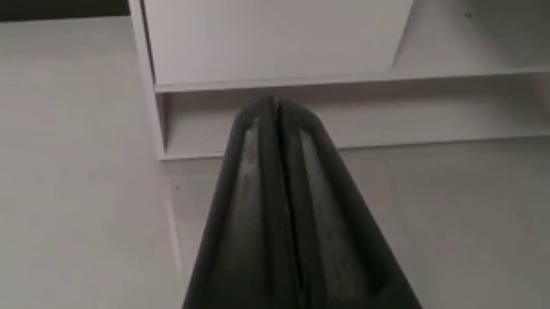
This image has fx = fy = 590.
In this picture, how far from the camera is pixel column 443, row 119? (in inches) around 26.5 inches
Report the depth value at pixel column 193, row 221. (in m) around 0.591 meters
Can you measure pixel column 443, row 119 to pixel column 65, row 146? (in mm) around 417 millimeters
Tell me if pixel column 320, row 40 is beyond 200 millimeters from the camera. yes
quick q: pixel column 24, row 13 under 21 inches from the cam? no
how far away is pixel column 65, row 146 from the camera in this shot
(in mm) around 619 millimeters
